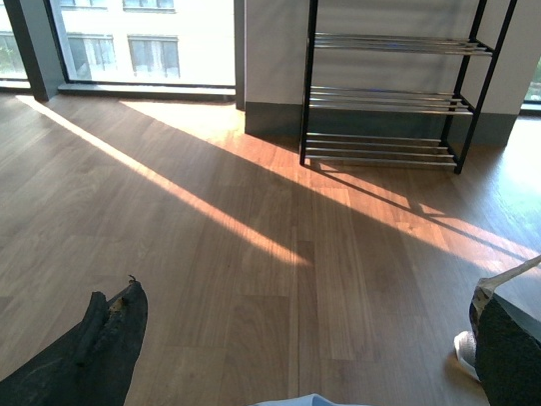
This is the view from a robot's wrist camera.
From the viewpoint of this photo, pixel (x=38, y=23) is 1.647 metres away.
From the viewpoint of this photo, pixel (x=237, y=203) is 1.035 metres away.
Pixel (x=18, y=318) lies at roughly 0.702 metres from the camera.
The camera sees pixel (x=478, y=206) at a depth of 1.042 metres.
Of pixel (x=414, y=185) and pixel (x=140, y=132), the lower depth value goes to pixel (x=414, y=185).
